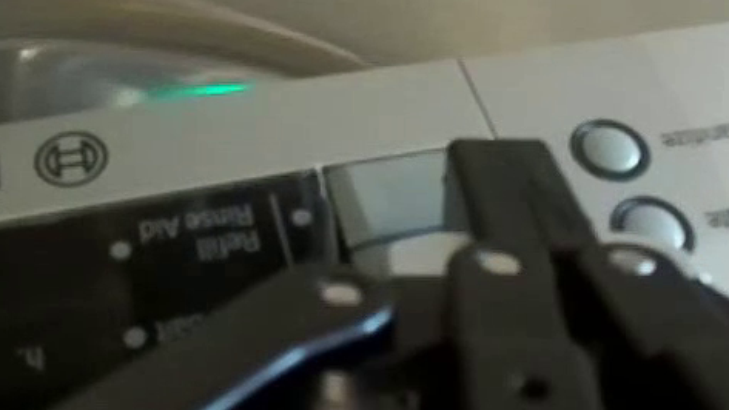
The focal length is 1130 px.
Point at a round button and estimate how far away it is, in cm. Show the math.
Location: (611, 148)
Edges: (574, 132), (644, 167)
Size in the image = sqrt((644 - 574)^2 + (167 - 132)^2) = 78 px
Actual size ≈ 1.3 cm
Distance from the camera = focal length * actual size / size in the image = 1130 * 1.3 / 78 = 18.8 cm
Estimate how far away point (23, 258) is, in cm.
17.2
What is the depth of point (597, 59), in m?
0.20
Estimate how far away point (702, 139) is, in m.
0.19
